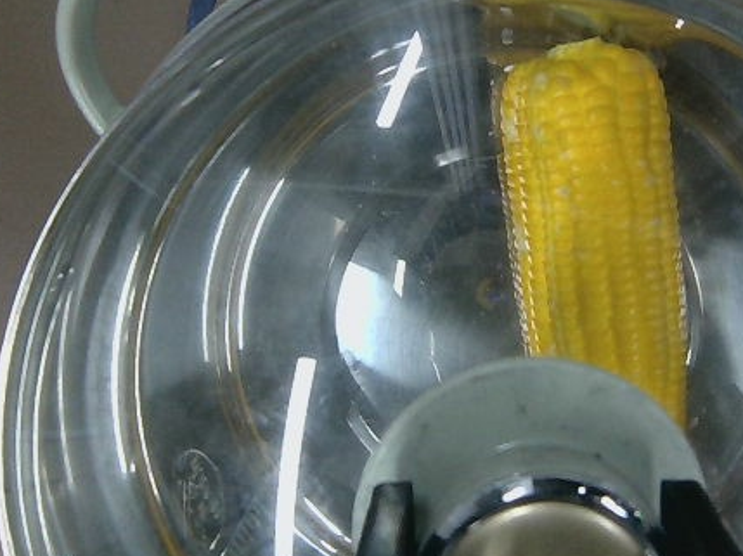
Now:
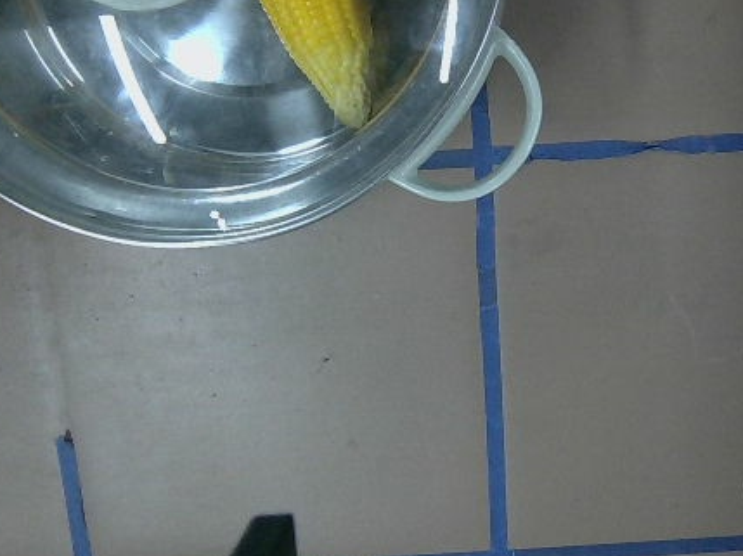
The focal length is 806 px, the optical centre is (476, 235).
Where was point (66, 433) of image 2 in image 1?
out of view
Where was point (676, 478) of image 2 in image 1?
out of view
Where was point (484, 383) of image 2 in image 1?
out of view
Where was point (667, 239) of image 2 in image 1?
out of view
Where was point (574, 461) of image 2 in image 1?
out of view
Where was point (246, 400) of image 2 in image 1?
out of view
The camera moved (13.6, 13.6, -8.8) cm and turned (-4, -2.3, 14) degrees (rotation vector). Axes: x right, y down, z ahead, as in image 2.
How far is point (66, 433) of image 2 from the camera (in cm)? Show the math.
Same point in image 1: out of view, so can't triangulate
Estimated depth ~ 46.1 cm
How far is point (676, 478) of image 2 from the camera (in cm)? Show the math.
Same point in image 1: out of view, so can't triangulate
Estimated depth ~ 47.4 cm
